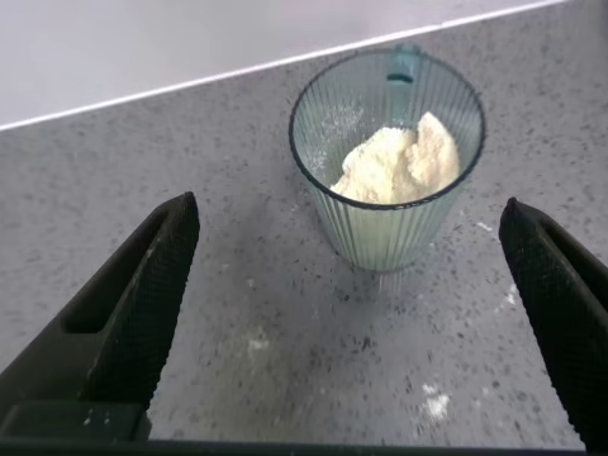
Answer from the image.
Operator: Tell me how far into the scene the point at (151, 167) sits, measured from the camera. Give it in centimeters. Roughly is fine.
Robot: 32 cm
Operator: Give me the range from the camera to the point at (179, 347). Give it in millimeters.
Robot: 263 mm
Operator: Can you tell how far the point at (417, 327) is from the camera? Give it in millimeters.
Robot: 245 mm
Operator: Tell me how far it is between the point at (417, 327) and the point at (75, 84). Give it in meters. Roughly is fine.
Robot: 0.33 m
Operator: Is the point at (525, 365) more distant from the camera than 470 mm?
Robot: no
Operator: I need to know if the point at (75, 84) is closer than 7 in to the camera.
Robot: no
